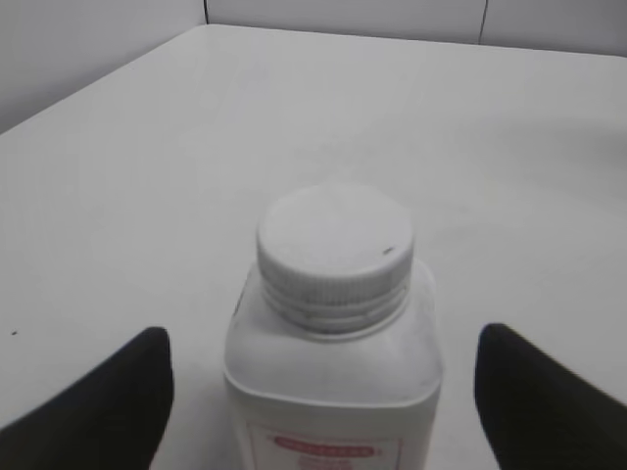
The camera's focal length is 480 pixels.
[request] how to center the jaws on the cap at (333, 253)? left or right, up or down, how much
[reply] Right by 0.1 inches, then up by 1.1 inches
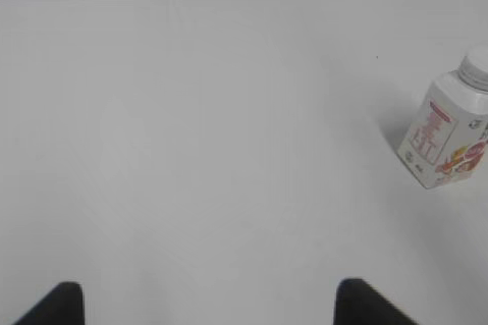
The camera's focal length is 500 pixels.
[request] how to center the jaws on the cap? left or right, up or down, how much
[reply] Right by 9.1 inches, then up by 0.3 inches
